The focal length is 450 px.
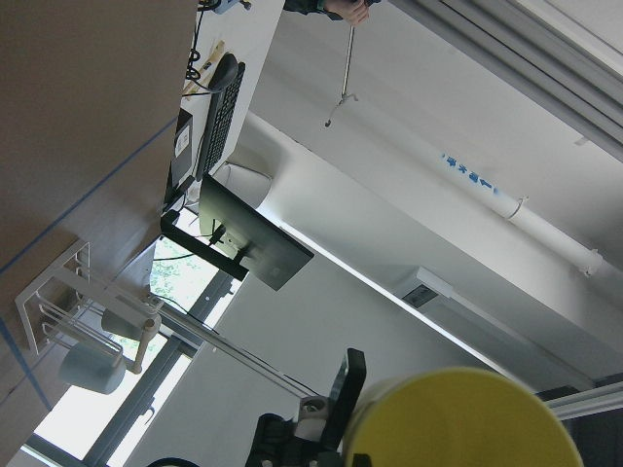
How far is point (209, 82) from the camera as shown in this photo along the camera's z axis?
44.41 inches

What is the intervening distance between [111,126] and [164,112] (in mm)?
135

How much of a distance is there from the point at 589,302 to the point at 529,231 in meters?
0.543

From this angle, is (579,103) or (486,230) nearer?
(579,103)

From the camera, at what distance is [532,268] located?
8.398 ft

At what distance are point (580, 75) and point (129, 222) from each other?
2.508 feet

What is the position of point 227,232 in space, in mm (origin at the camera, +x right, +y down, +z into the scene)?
(-231, -11, 1235)

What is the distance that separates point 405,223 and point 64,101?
7.108 ft

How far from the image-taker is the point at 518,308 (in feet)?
8.584

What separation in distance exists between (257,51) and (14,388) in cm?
104.3

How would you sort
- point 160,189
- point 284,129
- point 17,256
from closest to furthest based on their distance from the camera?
point 17,256
point 160,189
point 284,129

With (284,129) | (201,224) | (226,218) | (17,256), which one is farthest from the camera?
(284,129)

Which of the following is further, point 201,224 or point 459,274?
point 459,274

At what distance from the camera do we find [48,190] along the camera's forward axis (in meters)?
0.543

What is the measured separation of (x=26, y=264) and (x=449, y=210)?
7.390ft

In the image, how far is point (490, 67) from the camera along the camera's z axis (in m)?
0.476

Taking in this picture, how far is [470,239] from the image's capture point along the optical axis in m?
2.499

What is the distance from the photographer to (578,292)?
8.535 feet

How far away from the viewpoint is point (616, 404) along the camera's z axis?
769 millimetres

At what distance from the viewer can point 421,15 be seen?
46.4 centimetres

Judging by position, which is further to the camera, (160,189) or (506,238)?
(506,238)

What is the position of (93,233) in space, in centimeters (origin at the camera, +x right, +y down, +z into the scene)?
(-35.9, -0.5, 74.6)

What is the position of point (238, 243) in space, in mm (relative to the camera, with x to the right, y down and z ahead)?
(-206, 21, 1261)
